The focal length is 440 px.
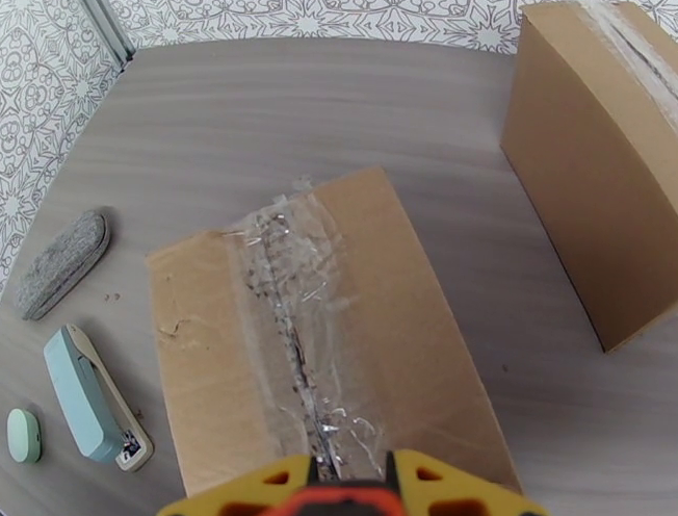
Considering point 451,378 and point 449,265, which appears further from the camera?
point 449,265

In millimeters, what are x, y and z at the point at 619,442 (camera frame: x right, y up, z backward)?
(221, -148, -265)

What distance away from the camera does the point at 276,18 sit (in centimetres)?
53.4

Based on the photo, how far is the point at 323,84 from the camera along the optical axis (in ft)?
1.57

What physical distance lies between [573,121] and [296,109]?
306 millimetres

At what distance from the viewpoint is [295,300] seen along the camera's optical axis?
19.1 centimetres

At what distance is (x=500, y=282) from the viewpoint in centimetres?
34.3

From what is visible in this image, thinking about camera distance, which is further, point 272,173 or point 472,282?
point 272,173

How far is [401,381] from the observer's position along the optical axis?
169mm

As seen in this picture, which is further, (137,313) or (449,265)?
(137,313)

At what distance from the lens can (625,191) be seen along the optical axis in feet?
0.72

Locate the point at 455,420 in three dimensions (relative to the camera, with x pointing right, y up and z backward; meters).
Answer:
(0.046, -0.064, -0.159)

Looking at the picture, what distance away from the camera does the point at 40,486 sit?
31.9 cm

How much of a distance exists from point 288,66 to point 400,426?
46.8cm

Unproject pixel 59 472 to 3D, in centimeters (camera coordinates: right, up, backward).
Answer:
(-28.6, -21.8, -32.5)

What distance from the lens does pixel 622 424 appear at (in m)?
0.27

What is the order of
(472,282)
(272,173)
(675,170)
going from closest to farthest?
1. (675,170)
2. (472,282)
3. (272,173)

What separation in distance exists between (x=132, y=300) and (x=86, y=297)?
0.220 ft

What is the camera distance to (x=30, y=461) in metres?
0.32

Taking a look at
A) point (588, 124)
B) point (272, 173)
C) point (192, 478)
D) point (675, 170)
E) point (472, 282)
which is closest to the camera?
point (192, 478)

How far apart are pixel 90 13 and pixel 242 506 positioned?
74.1 cm

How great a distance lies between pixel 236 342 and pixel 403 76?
0.39m

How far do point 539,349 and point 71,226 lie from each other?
18.67 inches
